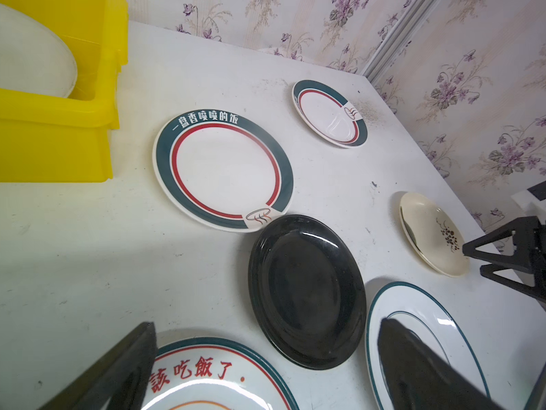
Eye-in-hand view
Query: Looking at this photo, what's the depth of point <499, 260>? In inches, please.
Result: ~12.3in.
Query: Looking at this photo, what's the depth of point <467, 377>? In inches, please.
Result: ~11.9in.
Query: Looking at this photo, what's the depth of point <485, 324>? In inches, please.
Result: ~14.5in.
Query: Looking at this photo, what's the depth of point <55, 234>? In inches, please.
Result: ~7.6in.
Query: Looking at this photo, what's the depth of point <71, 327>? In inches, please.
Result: ~6.7in.
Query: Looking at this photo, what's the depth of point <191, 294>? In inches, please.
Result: ~8.5in.
